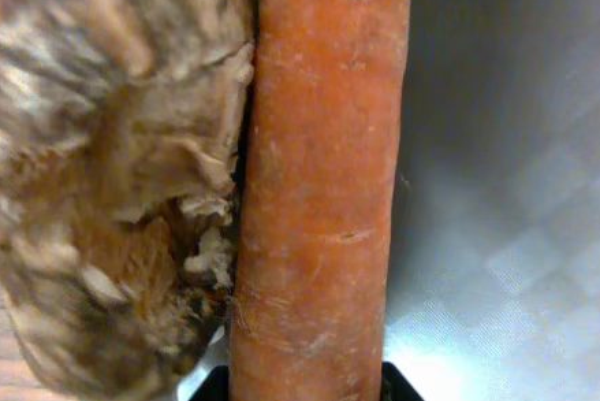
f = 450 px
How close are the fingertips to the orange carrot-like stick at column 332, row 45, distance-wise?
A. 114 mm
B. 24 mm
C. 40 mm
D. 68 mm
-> D. 68 mm
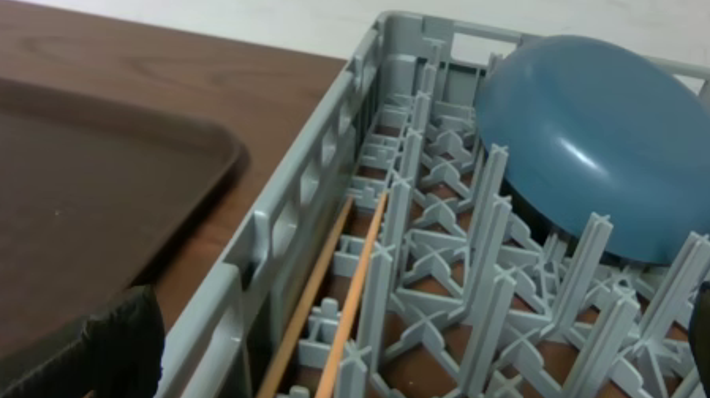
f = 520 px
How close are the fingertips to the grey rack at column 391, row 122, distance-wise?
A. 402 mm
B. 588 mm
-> A. 402 mm
